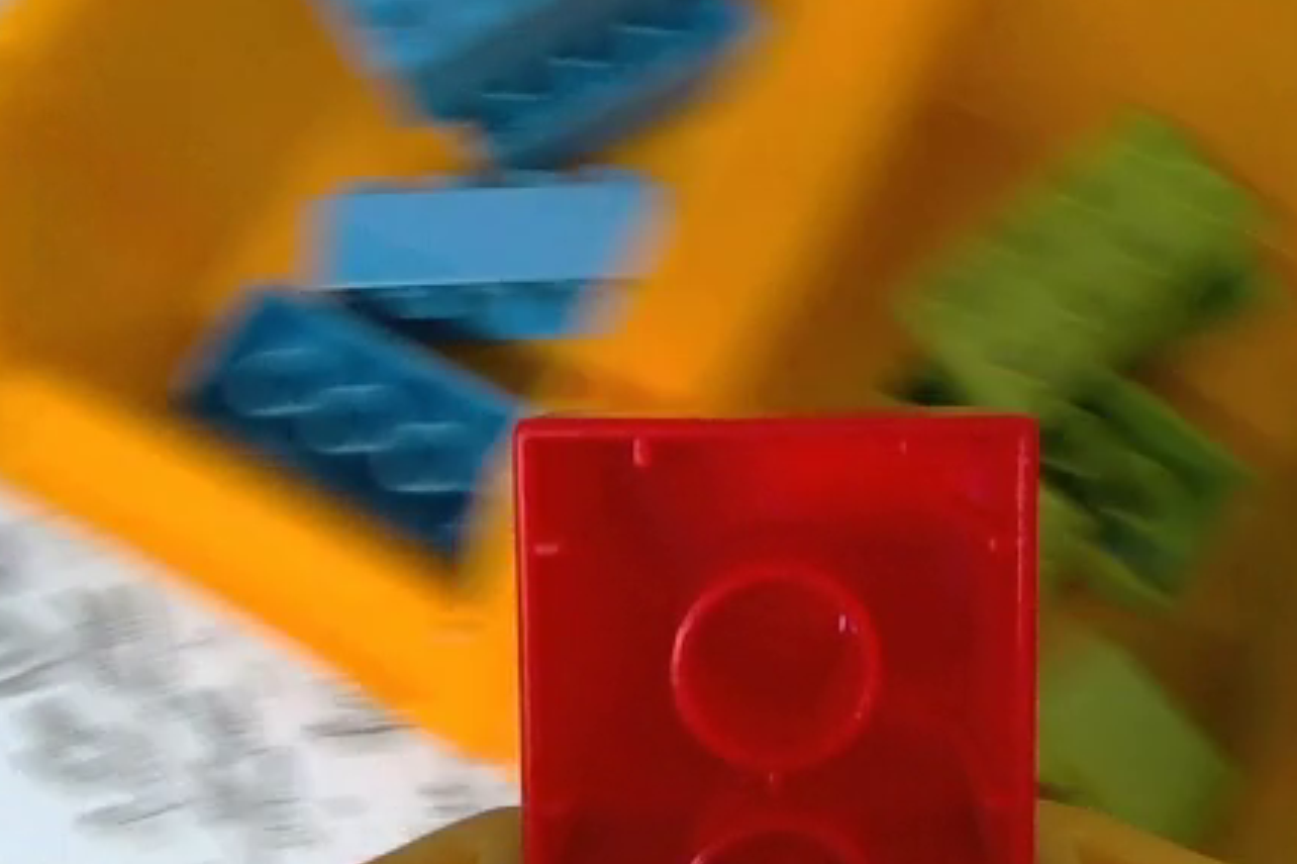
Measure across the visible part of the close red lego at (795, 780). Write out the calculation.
True span ≈ 2.8 cm
Edges: (525, 780), (1031, 780)
Span in the image = 1031 − 525 = 506 px
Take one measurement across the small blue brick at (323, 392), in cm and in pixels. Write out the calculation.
True span ≈ 5.8 cm
Edges: (220, 336), (481, 478)
Span in the image = √((481 − 220)² + (478 − 336)²) = 297 px
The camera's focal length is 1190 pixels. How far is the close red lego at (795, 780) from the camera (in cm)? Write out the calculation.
Depth = focal length × true span ÷ span in the image = 1190 × 2.8 ÷ 506 = 6.6 cm
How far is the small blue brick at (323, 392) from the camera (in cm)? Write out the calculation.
Depth = focal length × true span ÷ span in the image = 1190 × 5.8 ÷ 297 = 23.2 cm
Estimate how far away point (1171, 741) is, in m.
0.19
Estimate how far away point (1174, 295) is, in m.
0.22
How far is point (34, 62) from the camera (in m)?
0.18
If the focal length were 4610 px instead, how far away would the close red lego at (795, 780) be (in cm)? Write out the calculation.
Depth = focal length × true span ÷ span in the image = 4610 × 2.8 ÷ 506 = 25.5 cm
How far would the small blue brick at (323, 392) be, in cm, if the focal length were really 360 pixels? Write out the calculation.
Depth = focal length × true span ÷ span in the image = 360 × 5.8 ÷ 297 = 7.0 cm
